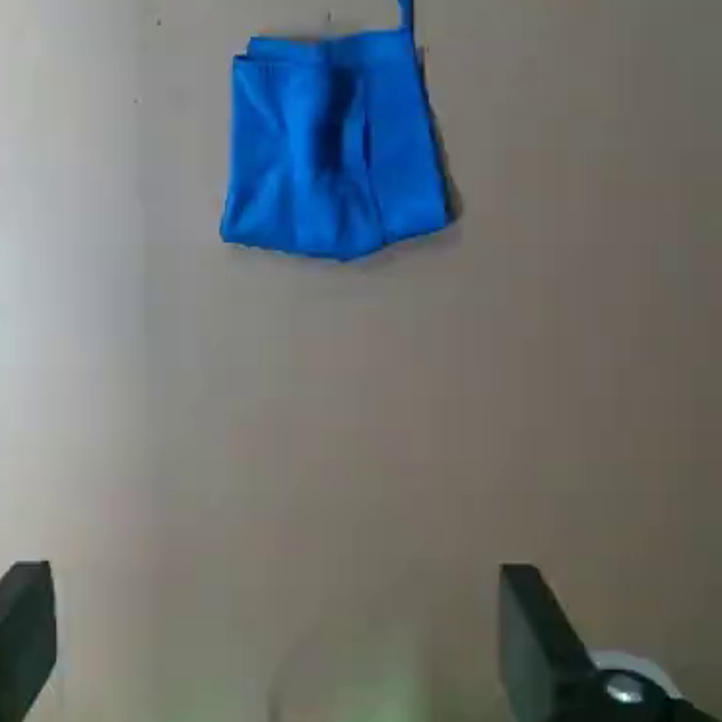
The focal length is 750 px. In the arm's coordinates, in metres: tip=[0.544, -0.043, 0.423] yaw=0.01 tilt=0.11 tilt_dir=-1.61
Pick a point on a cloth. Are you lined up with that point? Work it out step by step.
Cloth: at (334, 160)
Where the gripper would land: (315, 256)
Error right in the picture ≈ 0.015 m
Error up in the picture ≈ 0.069 m
Picture right, in the arm's axes = (cos(yaw), sin(yaw)) = (cos(0.01), sin(0.01)) = (1.000, 0.010)
Picture up, in the arm's axes = (-sin(yaw), cos(yaw)) = (-0.010, 1.000)
Move = error right × picture right + error up × picture up = 0.015 × (1.000, 0.010) + 0.069 × (-0.010, 1.000) = (0.014, 0.069) m
Goal = tip + move = (0.544, -0.043) + (0.014, 0.069) = (0.558, 0.026) m
Distance to move = √(0.014² + 0.069²) = 0.070 m
Lined up (within 0.02 m)? 0.070 ≥ 0.02, so no
